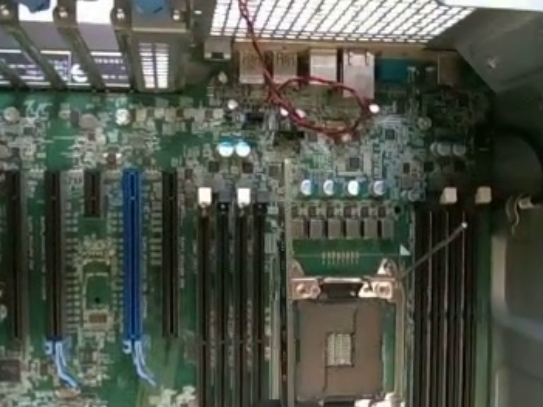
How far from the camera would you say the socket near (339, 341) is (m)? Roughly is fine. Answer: About 0.35 metres from the camera.
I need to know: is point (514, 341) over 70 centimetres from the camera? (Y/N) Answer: N
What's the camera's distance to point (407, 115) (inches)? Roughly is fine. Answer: That's 14 inches.
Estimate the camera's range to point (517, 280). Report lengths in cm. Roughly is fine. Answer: Approximately 35 centimetres.
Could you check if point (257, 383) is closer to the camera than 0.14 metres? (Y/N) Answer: N
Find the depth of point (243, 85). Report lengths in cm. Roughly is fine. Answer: Approximately 34 centimetres.
